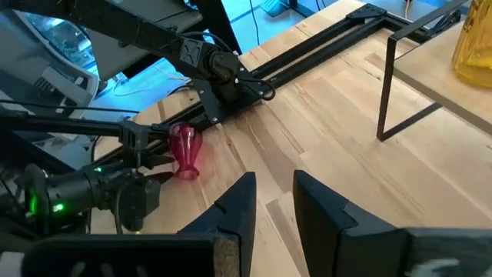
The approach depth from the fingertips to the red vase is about 338 mm.
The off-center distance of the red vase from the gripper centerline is 133 mm to the left.
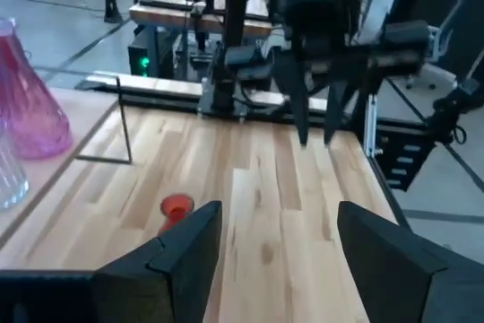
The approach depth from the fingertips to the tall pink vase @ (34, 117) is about 220 mm.
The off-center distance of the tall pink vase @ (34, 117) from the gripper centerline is 260 mm to the left.
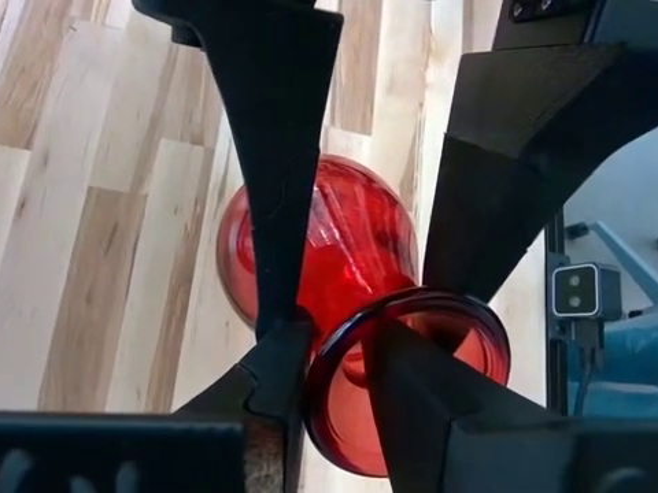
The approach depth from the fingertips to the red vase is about 14 mm.
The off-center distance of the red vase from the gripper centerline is 6 mm to the right.
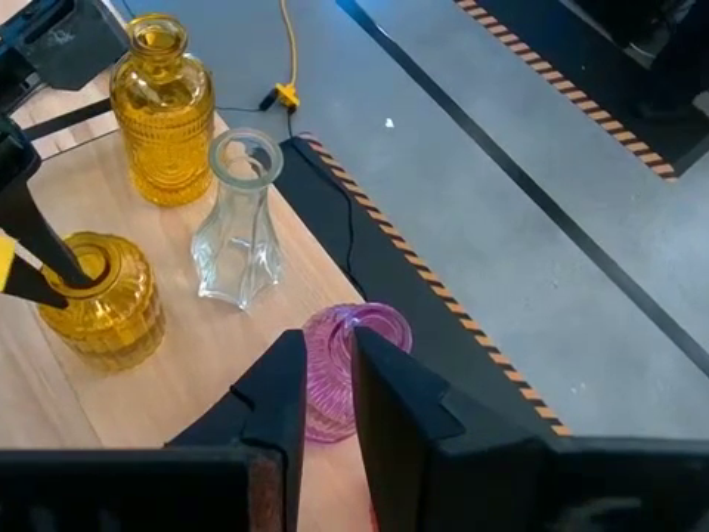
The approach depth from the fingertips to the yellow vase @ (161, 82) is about 200 mm.
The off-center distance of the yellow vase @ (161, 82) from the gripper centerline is 82 mm to the left.
